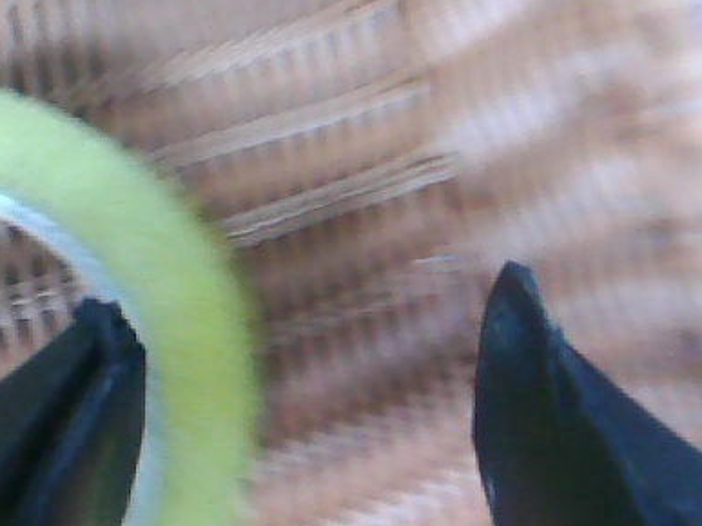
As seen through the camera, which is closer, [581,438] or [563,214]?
[581,438]

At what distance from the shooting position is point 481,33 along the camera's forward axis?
0.170m

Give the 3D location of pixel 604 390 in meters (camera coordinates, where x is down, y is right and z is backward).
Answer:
(0.013, 0.026, -0.093)

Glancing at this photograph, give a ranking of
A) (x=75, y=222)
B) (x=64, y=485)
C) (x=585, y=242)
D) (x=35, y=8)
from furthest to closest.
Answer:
(x=35, y=8), (x=585, y=242), (x=75, y=222), (x=64, y=485)

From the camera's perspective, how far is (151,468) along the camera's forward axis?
14.6 centimetres

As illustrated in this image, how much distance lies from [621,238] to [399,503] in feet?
0.268

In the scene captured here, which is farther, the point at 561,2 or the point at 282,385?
the point at 282,385

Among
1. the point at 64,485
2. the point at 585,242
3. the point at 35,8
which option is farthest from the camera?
the point at 35,8

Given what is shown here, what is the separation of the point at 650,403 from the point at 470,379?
0.047 metres

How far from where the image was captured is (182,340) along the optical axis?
0.145m

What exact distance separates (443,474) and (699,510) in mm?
134

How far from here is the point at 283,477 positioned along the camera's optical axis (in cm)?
20.1

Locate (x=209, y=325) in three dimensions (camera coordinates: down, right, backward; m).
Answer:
(0.010, -0.023, -0.147)

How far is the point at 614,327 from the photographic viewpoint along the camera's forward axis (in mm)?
166

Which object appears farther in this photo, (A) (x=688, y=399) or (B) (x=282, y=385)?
(B) (x=282, y=385)

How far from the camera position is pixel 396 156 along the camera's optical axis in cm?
19.9

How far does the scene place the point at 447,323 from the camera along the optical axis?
0.663 ft

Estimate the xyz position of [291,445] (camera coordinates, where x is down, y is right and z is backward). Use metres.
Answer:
(0.040, -0.013, -0.201)

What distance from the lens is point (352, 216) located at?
200mm

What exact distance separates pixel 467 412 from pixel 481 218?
0.046m

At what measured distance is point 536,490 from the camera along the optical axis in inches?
3.99

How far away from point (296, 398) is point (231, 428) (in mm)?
52

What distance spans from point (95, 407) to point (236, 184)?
0.105 metres
